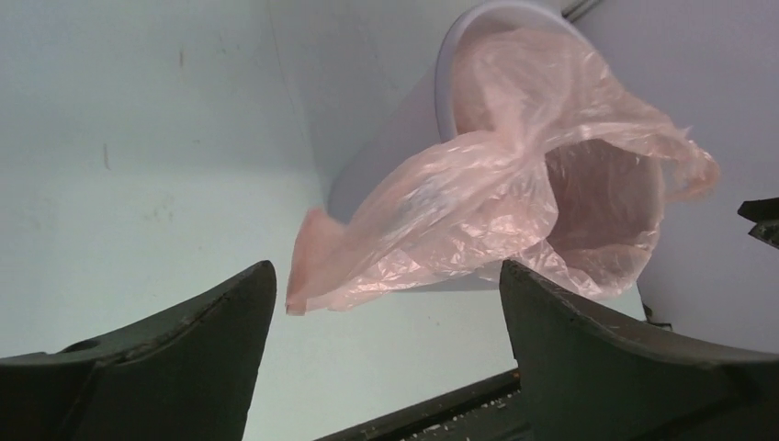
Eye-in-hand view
**Question:** gripper pushed 4.9 in where it points... still short of the bag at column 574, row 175?
[a] No [b] Yes
**Answer:** b

**Question:** Left or right of the claw is the bag?
[a] left [b] right
**Answer:** b

